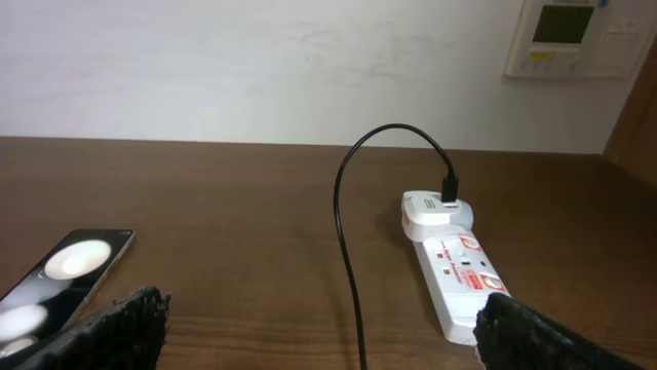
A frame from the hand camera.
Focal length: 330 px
For alignment with the black glossy phone, the direction of travel is left.
For the fingers to line up with the white adapter plug, the hand should shift 4.9 in to the right.
The axial distance from the jaws to the black glossy phone is 5.7 in.
